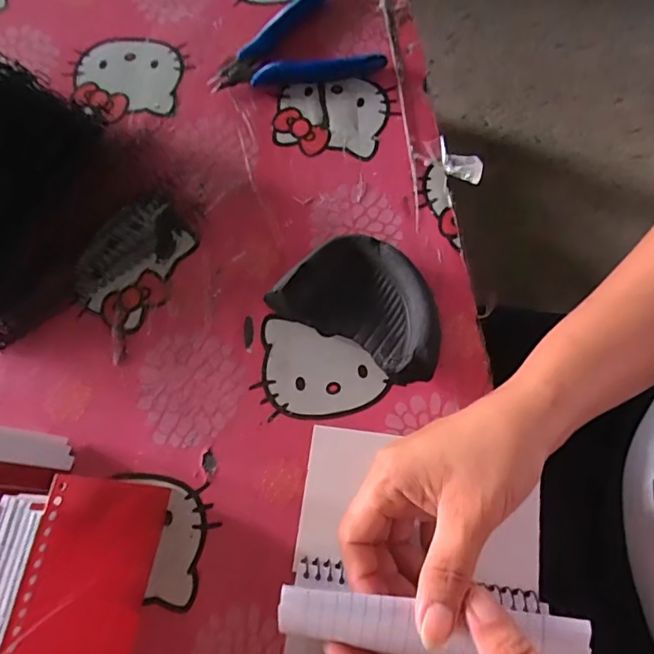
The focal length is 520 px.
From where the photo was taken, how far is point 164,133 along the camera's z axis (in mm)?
365

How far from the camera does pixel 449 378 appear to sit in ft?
1.01

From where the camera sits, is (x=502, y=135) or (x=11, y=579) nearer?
(x=11, y=579)

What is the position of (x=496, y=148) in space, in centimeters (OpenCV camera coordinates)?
(43.7, -46.2, 132.6)

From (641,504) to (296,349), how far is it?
0.24m

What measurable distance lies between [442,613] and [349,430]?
0.380 feet

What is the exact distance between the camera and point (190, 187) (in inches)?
13.89

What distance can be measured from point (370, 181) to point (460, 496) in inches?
8.62

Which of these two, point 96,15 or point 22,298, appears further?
point 96,15

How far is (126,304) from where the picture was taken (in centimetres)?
33.1

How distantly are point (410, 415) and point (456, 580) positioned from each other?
0.11 meters

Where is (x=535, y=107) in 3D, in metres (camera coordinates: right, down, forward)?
(0.540, -0.566, 1.323)

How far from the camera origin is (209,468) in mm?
299

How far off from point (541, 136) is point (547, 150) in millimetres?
41

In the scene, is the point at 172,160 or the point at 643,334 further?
the point at 172,160

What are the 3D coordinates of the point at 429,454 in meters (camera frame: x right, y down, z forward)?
(0.047, 0.058, 0.233)

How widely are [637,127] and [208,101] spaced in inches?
52.60

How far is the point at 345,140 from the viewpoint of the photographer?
36.2 cm

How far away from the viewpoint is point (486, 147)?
135.5 cm

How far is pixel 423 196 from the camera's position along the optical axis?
346 millimetres

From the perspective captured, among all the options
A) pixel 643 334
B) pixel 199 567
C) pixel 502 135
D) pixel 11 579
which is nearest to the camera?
pixel 11 579

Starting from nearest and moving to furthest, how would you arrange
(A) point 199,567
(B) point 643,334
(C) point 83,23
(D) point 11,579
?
(D) point 11,579 < (B) point 643,334 < (A) point 199,567 < (C) point 83,23

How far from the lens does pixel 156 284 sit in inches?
13.21
